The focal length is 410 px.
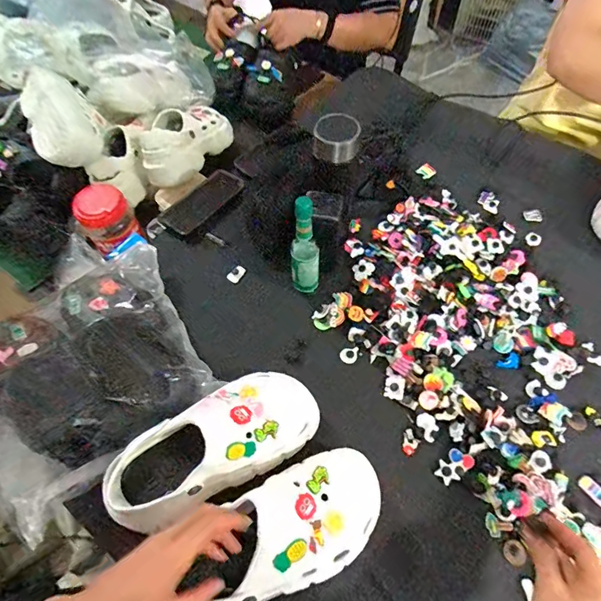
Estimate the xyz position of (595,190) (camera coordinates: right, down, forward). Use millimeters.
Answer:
(531, -198, 728)

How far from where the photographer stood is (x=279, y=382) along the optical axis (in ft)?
1.619

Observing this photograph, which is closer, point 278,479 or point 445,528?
point 278,479

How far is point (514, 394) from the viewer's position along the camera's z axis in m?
0.541

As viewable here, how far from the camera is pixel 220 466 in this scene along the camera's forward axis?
42.9 cm

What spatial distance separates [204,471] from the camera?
0.422 m

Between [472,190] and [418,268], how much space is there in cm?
23.5

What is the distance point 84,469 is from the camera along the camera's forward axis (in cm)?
46.7

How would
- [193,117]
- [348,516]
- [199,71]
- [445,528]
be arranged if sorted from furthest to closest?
1. [199,71]
2. [193,117]
3. [445,528]
4. [348,516]

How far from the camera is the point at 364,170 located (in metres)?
0.721

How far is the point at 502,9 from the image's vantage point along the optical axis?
2071 millimetres

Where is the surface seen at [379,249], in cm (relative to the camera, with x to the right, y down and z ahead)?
(12.8, -8.3, 65.5)

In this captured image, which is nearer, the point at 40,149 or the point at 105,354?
the point at 105,354

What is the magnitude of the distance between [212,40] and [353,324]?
2.884 feet

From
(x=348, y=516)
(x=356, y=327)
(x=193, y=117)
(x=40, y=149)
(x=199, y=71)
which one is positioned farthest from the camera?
(x=199, y=71)

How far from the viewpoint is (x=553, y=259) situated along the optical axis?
2.149 feet

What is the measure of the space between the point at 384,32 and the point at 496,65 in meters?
1.207

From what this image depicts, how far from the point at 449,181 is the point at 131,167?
1.970ft

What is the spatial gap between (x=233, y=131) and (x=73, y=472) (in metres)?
0.726

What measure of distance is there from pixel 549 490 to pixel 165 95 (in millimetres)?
1005

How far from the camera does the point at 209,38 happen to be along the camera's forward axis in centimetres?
102.4

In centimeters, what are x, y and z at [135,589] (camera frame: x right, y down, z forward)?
(-13.0, 22.9, 32.1)

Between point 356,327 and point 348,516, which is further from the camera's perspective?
point 356,327
